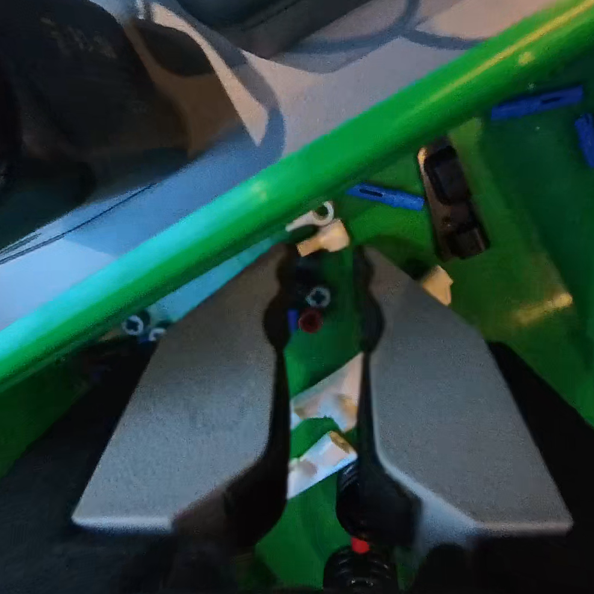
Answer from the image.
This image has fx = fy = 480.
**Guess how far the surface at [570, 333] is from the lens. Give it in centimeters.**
15.6 cm

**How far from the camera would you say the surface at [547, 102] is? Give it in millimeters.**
129 mm

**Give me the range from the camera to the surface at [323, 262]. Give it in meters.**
0.154 m

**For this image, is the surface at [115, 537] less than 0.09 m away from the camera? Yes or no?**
Yes

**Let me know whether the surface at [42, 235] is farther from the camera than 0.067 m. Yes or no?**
Yes

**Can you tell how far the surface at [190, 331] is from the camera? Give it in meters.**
0.099 m

